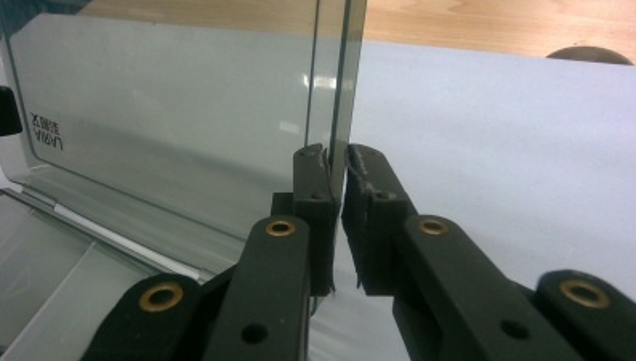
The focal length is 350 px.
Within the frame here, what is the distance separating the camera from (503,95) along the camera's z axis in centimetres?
19.2

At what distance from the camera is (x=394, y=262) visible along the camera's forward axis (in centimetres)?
8.2

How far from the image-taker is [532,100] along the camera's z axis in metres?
0.19

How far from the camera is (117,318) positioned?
0.179 ft

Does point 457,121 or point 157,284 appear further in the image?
point 457,121

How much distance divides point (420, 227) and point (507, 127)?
133mm

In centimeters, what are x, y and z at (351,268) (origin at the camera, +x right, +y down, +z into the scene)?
(1.5, 4.0, 16.0)

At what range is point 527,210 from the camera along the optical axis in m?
0.15

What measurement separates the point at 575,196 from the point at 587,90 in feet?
0.22

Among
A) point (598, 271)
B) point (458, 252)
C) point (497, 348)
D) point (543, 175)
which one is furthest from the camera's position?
point (543, 175)

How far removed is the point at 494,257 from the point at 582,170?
59 mm

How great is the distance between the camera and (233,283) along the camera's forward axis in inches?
2.34

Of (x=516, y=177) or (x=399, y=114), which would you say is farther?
(x=399, y=114)

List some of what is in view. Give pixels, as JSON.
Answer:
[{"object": "lid", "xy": [170, 111]}]

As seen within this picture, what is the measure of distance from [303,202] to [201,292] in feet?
0.10

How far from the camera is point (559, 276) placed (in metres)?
0.06

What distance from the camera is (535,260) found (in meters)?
0.14

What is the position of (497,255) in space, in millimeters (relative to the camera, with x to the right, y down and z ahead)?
(75, 32, 147)
